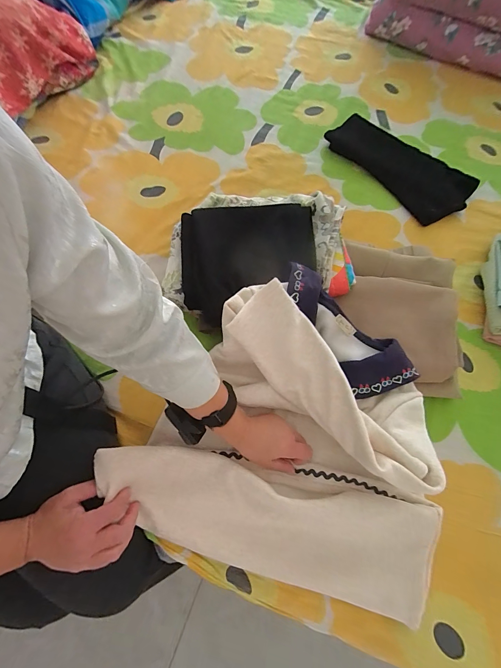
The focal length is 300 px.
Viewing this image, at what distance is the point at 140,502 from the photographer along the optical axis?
1.435 ft

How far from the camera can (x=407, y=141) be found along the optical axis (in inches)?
31.38

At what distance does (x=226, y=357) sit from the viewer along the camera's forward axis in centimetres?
49.7

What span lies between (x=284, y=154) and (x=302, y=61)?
0.48 metres

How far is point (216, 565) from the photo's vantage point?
0.46 meters

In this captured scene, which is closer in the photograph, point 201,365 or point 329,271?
point 201,365

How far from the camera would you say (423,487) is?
36.6cm

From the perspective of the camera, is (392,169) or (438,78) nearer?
(392,169)

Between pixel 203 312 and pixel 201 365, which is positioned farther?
pixel 203 312

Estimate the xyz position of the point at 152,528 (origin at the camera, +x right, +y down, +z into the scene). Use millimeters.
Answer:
(-147, 292, 450)

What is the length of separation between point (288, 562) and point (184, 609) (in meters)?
0.63

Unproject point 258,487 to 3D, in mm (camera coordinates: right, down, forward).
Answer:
(12, 226, 441)

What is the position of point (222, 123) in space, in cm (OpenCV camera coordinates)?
(-8.3, -62.6, 90.3)

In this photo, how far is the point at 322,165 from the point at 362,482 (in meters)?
0.75

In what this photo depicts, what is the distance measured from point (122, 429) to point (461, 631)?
1.970 feet

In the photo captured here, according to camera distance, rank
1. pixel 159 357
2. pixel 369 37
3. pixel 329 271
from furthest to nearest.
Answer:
pixel 369 37
pixel 329 271
pixel 159 357

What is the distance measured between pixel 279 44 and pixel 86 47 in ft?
2.04

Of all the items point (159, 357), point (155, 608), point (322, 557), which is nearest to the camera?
point (159, 357)

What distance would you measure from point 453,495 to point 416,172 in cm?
69.9

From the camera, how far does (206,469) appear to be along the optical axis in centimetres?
46.4

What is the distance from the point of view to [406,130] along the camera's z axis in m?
0.85

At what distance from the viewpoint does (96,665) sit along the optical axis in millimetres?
845

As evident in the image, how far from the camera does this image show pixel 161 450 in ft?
1.49
